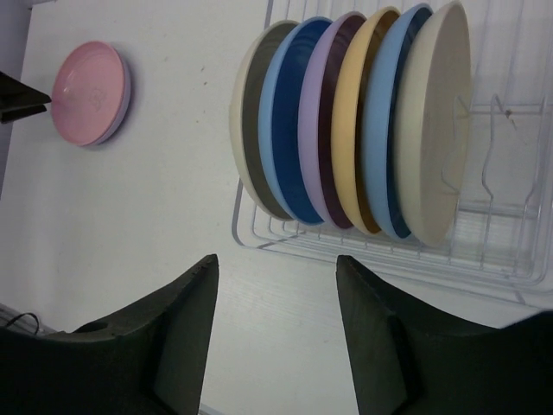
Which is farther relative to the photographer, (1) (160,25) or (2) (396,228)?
(1) (160,25)

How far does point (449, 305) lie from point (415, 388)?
0.342m

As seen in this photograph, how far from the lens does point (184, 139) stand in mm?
553

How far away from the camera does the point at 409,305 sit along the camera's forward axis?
0.288 ft

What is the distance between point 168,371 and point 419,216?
204mm

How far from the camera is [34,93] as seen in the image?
60.6 centimetres

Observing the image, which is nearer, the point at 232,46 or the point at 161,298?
the point at 161,298

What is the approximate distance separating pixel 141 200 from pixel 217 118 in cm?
19.7

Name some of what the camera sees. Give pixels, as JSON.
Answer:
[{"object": "clear dish rack", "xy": [501, 251]}]

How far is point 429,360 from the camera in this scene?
0.062 metres

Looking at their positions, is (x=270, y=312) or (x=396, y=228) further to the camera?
(x=270, y=312)

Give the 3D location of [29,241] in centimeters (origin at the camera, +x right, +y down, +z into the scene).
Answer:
(-53.5, 6.8, 71.6)

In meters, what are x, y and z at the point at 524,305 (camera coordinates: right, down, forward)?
(0.244, 0.096, 0.337)

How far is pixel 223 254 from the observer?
0.500 metres

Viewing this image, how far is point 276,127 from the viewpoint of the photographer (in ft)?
0.852

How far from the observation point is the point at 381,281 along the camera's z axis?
10.6 cm

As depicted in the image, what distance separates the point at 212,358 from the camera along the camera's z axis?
49.3 centimetres

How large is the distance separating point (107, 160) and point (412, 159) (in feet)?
1.911
